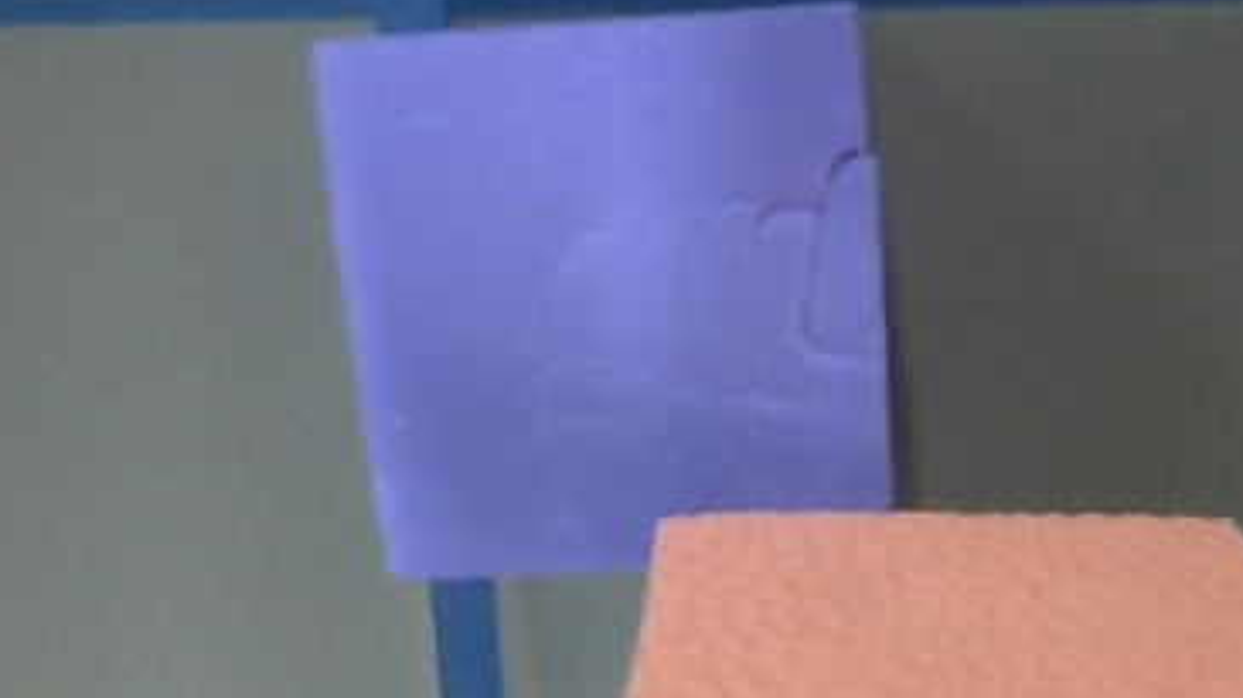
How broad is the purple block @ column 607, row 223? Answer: 5.9 cm.
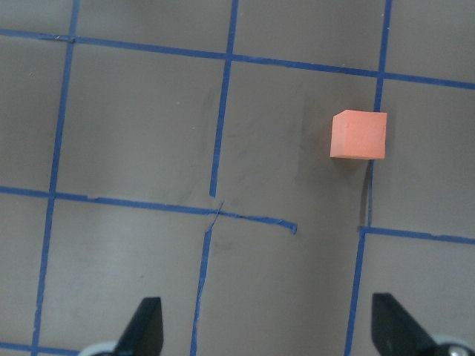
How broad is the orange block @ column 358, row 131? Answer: 7.5 cm.
